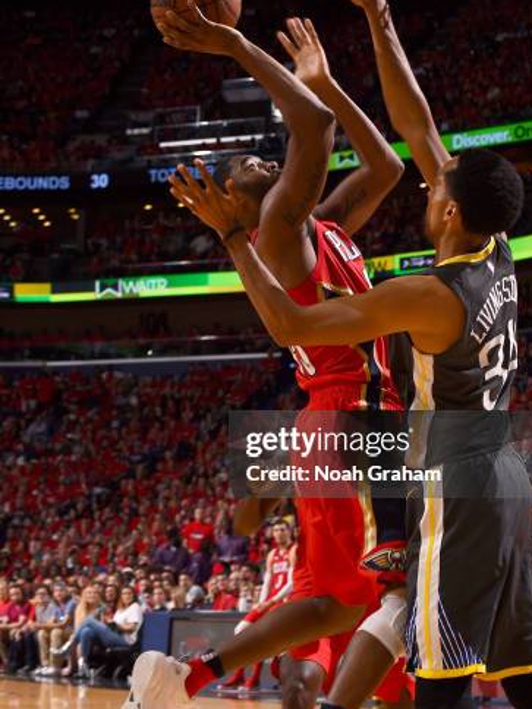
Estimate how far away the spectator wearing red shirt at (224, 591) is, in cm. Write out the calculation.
Endpoints: (223, 575), (223, 611)
Actual size ≈ 35.9 cm
Size in the image = 611 - 575 = 36 px
Focal length ≈ 1250 px
Distance = focal length × actual size / size in the image = 1250 × 35.9 / 36 = 1246.5 cm
